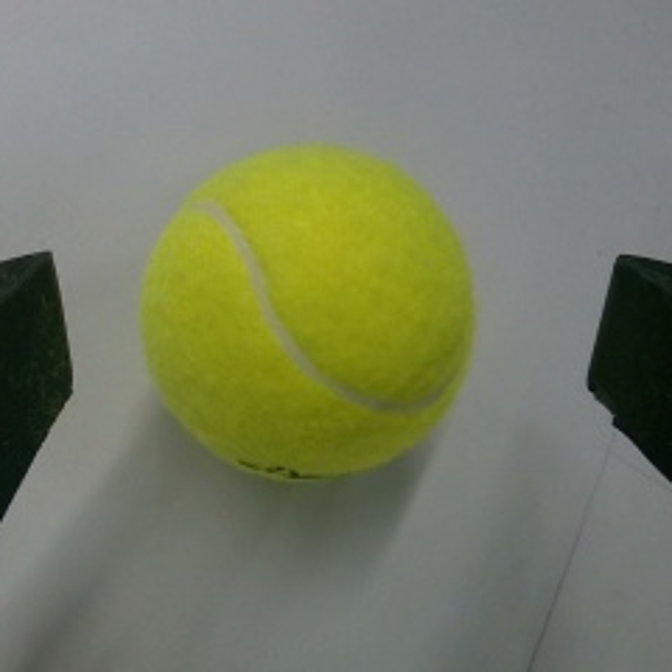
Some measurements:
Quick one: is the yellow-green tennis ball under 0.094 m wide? Yes
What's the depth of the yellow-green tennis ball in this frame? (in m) Approx. 0.093 m
